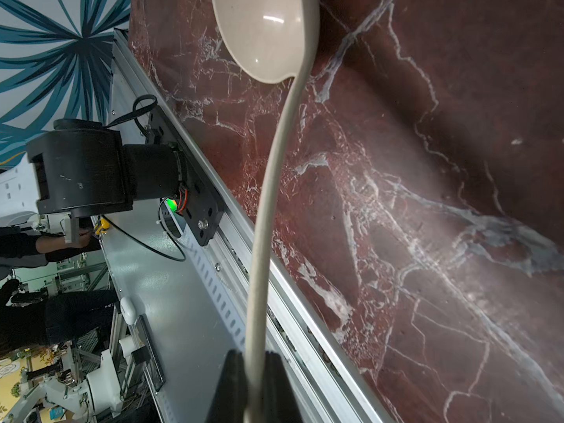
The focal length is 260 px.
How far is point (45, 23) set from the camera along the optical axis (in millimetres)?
382

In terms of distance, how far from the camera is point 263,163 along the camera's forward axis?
23.7 centimetres

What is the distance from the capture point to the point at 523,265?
0.13 metres

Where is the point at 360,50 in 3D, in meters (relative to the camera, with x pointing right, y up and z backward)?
(0.046, 0.091, -0.166)

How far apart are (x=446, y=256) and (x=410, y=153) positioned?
0.06 metres

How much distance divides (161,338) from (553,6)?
0.60 meters

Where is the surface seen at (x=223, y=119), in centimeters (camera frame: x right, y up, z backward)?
(-6.1, 8.8, -26.8)

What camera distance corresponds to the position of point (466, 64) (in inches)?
5.28

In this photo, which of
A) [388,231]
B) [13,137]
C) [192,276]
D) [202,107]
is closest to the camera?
[388,231]

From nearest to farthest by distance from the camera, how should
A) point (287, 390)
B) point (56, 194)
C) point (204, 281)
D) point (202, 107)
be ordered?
point (287, 390)
point (56, 194)
point (202, 107)
point (204, 281)

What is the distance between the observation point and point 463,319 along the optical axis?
15.0cm

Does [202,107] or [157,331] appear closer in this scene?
[202,107]

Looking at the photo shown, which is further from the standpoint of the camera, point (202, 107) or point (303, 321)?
point (202, 107)

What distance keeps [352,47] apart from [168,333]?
1.635ft

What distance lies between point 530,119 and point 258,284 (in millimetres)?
132

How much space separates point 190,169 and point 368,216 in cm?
21.5

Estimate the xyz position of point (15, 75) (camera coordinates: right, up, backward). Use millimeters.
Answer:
(-439, 208, -394)

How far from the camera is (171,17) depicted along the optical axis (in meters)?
0.31

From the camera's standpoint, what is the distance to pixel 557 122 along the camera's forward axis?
11.8 centimetres

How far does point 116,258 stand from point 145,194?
0.49 metres

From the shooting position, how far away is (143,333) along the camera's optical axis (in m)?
0.55

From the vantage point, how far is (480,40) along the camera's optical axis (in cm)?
13.0
